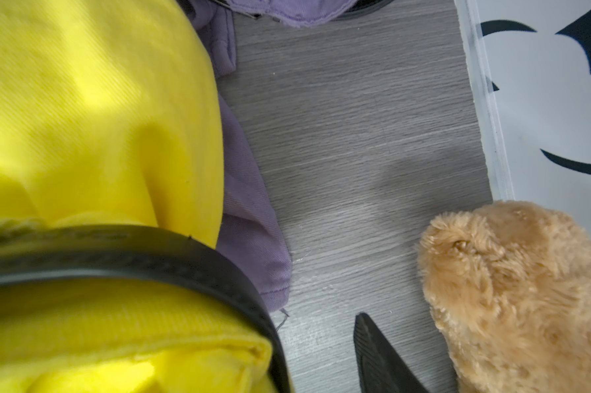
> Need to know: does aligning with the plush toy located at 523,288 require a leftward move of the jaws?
No.
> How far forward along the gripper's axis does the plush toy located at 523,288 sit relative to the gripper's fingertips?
Close to 2.1 cm.
